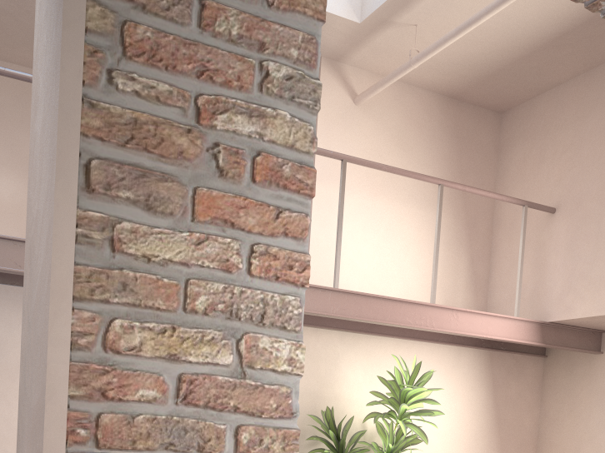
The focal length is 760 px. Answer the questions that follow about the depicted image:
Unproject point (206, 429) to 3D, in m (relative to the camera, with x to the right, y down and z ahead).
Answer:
(-0.17, 0.34, 1.27)

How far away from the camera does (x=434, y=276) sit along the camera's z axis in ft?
20.0

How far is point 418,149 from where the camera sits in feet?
23.7

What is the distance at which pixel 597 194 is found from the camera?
20.9 ft

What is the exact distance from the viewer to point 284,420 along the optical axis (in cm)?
135

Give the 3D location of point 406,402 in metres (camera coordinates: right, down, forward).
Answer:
(0.82, 1.34, 5.86)

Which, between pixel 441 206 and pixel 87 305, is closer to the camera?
pixel 87 305

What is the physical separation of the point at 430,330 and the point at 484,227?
1.80 meters

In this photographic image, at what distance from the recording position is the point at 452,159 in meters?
7.39

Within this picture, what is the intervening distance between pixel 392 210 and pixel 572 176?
1518mm

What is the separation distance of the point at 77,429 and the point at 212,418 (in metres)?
0.23

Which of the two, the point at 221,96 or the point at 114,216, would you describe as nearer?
the point at 114,216

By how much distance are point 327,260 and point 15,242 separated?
2.69 m

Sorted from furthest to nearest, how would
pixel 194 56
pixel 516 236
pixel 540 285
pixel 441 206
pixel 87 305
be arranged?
pixel 516 236 > pixel 540 285 > pixel 441 206 > pixel 194 56 > pixel 87 305

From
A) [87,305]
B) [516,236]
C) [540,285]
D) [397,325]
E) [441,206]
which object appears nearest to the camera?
[87,305]

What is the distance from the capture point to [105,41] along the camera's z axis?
4.41 ft

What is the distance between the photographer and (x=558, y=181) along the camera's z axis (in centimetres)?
681

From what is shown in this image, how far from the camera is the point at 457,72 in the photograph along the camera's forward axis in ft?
23.0

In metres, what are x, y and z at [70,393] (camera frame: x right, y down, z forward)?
(-0.37, 0.26, 1.19)

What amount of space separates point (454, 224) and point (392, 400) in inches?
84.3

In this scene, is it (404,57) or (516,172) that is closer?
(404,57)

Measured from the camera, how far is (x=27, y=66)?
7.57 meters

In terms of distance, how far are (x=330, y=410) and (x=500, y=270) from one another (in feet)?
7.85
